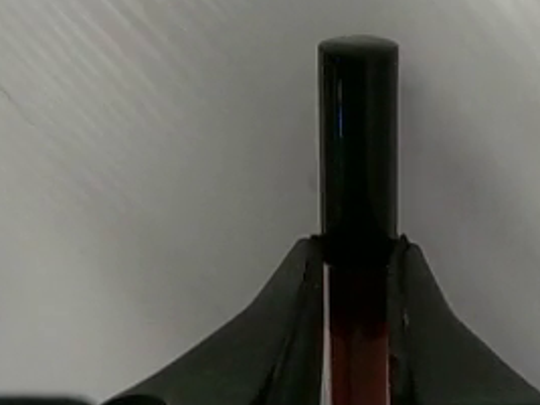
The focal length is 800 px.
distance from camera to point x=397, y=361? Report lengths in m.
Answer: 0.091 m.
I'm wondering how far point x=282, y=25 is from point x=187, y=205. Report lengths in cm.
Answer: 4.6 cm.
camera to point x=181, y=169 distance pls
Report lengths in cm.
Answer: 18.0 cm.
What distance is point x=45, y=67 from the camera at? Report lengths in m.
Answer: 0.176 m.
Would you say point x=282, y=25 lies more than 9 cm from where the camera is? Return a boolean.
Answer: True
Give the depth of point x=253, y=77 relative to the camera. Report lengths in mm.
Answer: 171 mm.
